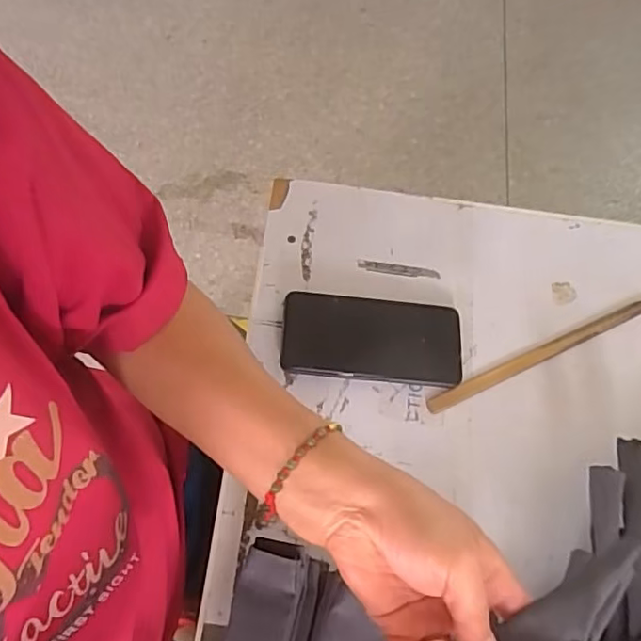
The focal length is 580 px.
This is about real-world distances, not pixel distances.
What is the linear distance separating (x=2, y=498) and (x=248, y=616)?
24.6 centimetres

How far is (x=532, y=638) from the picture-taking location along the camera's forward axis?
32.2cm

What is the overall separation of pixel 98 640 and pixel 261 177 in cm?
131.2

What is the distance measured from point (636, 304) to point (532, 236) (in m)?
0.118

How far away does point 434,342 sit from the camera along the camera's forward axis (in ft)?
1.802

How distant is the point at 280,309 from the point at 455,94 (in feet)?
4.410

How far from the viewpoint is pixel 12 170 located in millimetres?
229

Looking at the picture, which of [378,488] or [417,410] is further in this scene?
[417,410]

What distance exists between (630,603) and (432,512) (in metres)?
0.229

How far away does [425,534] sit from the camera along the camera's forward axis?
30.2cm

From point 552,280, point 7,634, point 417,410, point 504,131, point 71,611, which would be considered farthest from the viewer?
point 504,131

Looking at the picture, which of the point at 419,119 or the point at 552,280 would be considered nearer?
the point at 552,280

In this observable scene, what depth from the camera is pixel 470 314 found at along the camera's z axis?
57.2 centimetres

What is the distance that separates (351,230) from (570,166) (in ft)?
4.274

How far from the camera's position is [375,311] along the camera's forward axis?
55.4 centimetres

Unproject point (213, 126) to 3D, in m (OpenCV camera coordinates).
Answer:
(-0.299, -0.535, 1.587)

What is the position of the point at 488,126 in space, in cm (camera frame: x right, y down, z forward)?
(45.2, -52.9, 162.8)

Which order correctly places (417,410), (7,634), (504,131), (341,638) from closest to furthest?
(7,634) → (341,638) → (417,410) → (504,131)

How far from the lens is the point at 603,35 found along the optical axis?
6.063 ft

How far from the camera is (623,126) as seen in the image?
1720 mm

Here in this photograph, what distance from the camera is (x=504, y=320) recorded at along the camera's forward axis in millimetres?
578

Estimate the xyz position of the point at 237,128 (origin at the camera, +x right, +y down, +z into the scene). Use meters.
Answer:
(-0.234, -0.534, 1.606)

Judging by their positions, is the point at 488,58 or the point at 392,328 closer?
the point at 392,328
